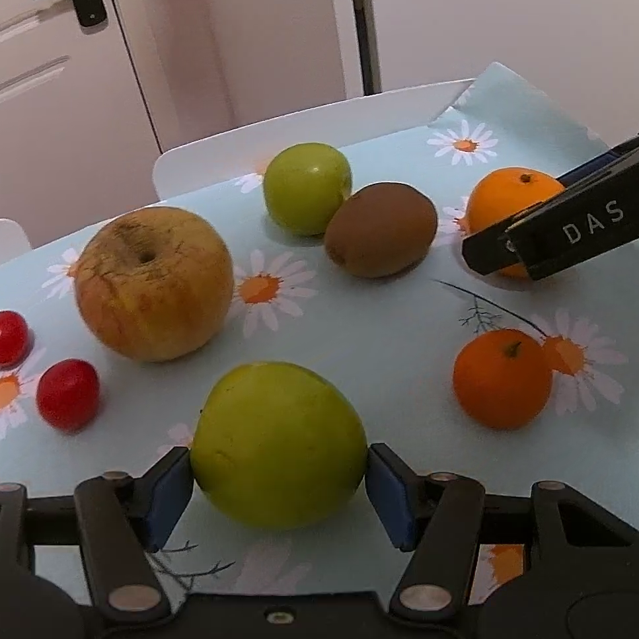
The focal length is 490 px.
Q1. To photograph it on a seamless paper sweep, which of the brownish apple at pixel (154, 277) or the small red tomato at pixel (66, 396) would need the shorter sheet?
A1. the small red tomato

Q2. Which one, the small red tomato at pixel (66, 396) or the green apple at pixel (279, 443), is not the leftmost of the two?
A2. the green apple

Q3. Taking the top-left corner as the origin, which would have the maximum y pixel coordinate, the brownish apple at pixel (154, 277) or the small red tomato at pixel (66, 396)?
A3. the small red tomato

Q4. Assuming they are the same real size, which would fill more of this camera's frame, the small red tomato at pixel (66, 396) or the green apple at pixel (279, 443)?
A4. the green apple

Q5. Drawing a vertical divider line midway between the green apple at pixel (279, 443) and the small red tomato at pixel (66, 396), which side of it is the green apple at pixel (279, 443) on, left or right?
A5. right

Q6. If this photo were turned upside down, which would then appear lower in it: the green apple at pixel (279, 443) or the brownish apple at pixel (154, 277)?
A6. the brownish apple

